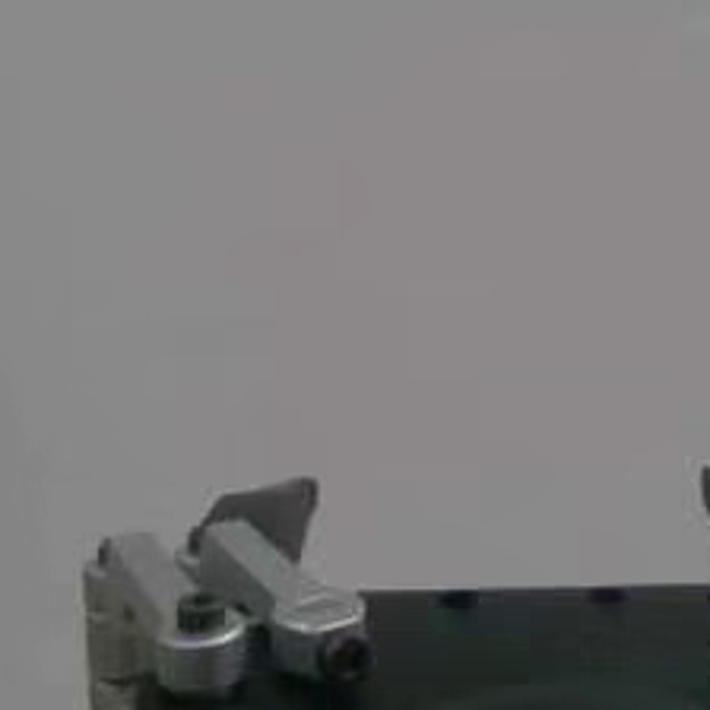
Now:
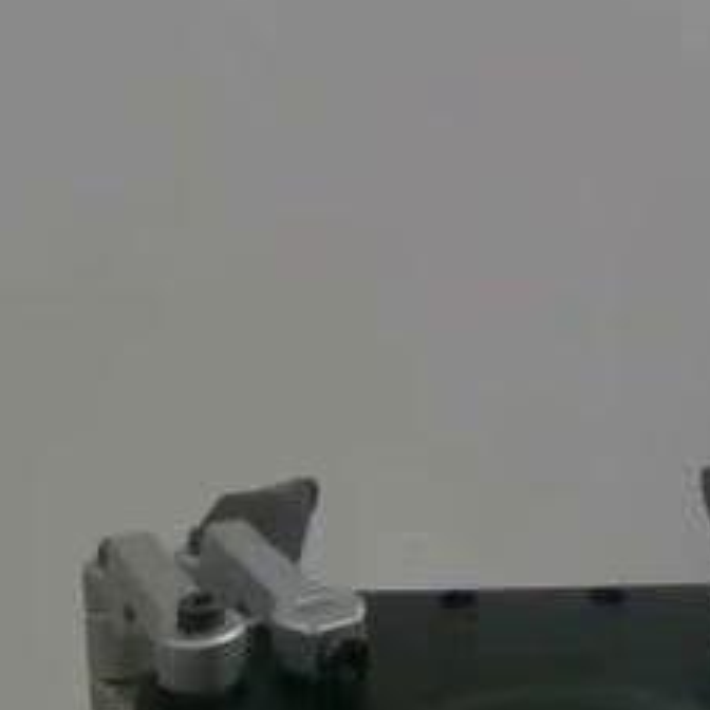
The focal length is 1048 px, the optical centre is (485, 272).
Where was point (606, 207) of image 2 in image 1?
out of view
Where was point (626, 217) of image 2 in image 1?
out of view
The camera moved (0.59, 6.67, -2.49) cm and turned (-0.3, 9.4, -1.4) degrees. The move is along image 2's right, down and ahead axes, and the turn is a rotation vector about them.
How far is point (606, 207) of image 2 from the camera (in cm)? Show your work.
Same point in image 1: out of view, so can't triangulate
Estimated depth ≈ 64.0 cm
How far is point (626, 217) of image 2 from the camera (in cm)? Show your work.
Same point in image 1: out of view, so can't triangulate
Estimated depth ≈ 64.2 cm
